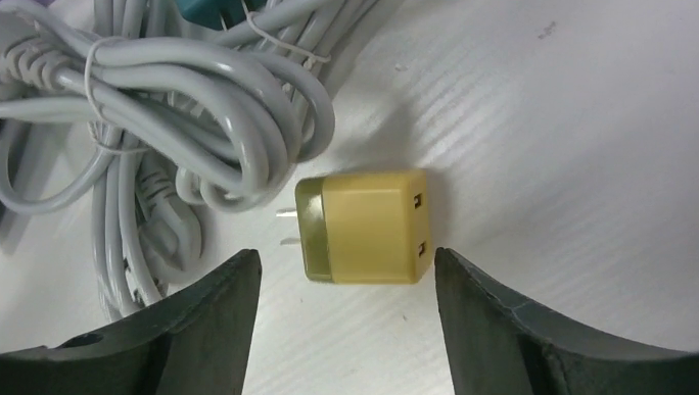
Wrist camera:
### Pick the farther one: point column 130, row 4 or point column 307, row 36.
Point column 130, row 4.

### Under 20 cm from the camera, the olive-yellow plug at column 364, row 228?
Yep.

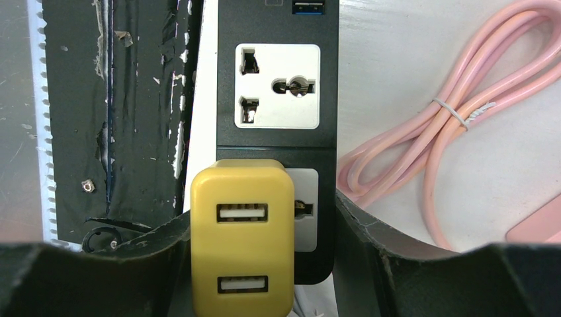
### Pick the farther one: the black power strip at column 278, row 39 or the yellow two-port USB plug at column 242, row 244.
The black power strip.

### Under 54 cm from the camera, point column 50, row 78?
Yep.

